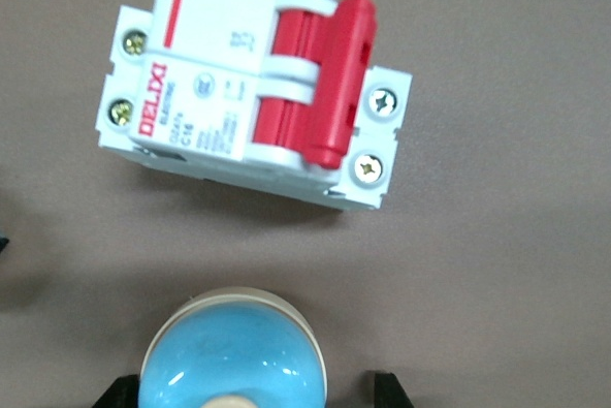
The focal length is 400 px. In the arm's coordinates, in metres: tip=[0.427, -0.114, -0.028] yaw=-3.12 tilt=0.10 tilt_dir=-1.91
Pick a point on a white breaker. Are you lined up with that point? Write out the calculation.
White breaker: at (199, 62)
Going straight down, the gripper lands at: (256, 382)
Gap right in the image: about -0.008 m
Gap up in the image: about 0.095 m
Image right, in the arm's axes = (cos(yaw), sin(yaw)) = (cos(-3.12), sin(-3.12)) = (-1.000, -0.022)
Image up, in the arm's axes = (-sin(yaw), cos(yaw)) = (0.022, -1.000)
Move = gap right * image right + gap up * image up = -0.008 * (-1.000, -0.022) + 0.095 * (0.022, -1.000) = (0.010, -0.095) m
New position = tip + move = (0.427, -0.114) + (0.010, -0.095) = (0.437, -0.209) m
Distance to move = sqrt(0.010^2 + (-0.095)^2) = 0.096 m
Lined up (within 0.02 m)? 0.096 >= 0.02, so no
